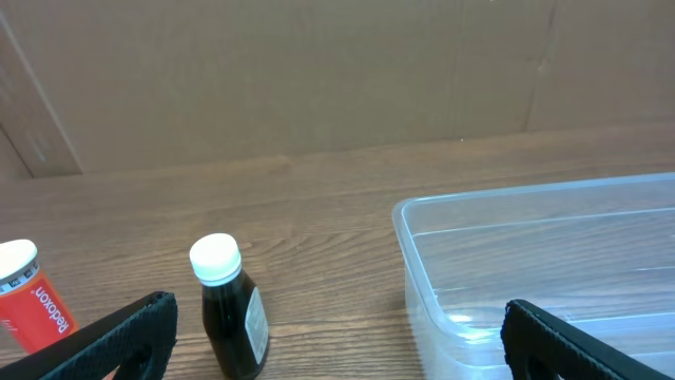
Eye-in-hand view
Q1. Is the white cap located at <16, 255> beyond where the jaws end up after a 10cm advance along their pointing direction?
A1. No

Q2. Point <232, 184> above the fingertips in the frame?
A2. Yes

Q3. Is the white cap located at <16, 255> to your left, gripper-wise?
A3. Yes

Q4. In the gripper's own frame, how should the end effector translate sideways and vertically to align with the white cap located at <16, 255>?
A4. Left 17.7cm, down 4.3cm

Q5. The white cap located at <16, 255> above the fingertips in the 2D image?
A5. Yes

